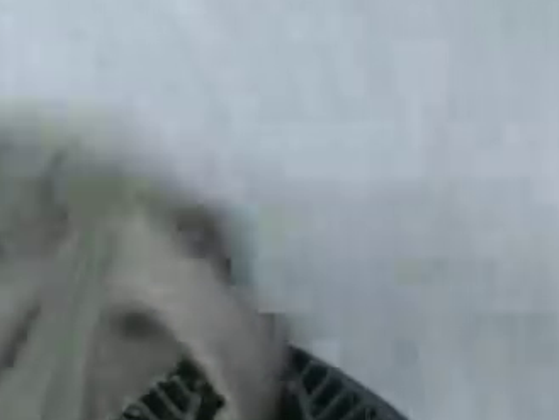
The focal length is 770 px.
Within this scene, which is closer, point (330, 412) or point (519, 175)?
point (330, 412)

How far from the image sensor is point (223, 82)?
11.99 inches

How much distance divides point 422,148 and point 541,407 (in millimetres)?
108

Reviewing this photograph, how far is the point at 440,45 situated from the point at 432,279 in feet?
0.32

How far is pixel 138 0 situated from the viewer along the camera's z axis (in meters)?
0.31

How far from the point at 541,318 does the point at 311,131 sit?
0.11 metres

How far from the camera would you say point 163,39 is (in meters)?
0.31

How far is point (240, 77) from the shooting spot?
306 millimetres

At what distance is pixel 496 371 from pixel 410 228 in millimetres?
62

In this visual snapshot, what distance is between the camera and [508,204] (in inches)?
11.76

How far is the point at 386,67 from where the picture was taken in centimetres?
31.0

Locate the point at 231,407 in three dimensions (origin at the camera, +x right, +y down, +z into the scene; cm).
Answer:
(-0.7, 3.0, 11.6)

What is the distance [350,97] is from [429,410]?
124 millimetres

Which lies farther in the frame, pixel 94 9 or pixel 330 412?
pixel 94 9

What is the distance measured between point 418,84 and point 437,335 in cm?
10.0

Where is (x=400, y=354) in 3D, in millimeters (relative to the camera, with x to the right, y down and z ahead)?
(45, 54, 282)

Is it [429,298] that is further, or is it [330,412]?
[429,298]

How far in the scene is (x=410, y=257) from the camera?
0.955 feet

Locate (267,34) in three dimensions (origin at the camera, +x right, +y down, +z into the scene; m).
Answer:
(-0.005, -0.069, 0.311)

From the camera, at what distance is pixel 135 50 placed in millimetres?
306

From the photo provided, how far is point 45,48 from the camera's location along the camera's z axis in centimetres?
30.4
